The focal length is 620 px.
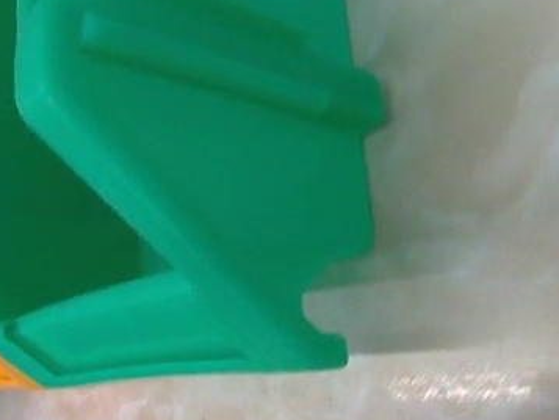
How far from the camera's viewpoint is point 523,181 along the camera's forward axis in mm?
113

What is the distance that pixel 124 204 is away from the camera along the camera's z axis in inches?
3.70

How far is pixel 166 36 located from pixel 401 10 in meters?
0.07

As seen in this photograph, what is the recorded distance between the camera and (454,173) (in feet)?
0.41

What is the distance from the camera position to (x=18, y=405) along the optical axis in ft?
1.00

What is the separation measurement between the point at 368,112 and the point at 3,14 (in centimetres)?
13.2

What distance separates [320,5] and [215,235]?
0.07m

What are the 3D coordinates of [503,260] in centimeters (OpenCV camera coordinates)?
(4.2, 1.0, 11.4)

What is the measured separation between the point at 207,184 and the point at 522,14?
69mm

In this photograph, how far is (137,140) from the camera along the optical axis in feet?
0.30

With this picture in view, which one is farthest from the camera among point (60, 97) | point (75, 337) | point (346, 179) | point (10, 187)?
point (10, 187)

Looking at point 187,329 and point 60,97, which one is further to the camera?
point 187,329

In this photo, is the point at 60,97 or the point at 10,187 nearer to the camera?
the point at 60,97

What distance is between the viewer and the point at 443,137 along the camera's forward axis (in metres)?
0.13

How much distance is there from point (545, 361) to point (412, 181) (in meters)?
0.05

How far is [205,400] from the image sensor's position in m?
0.18

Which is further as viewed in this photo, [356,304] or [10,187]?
[10,187]

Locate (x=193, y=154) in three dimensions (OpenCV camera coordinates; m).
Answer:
(-0.014, -0.009, 0.099)

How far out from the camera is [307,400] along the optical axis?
0.15 m

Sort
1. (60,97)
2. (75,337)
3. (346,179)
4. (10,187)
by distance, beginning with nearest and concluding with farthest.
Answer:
1. (60,97)
2. (346,179)
3. (75,337)
4. (10,187)

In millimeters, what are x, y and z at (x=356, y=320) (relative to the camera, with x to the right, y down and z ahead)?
(18, 26, 141)

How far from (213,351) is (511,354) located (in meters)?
0.06

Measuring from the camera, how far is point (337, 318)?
14.6 centimetres
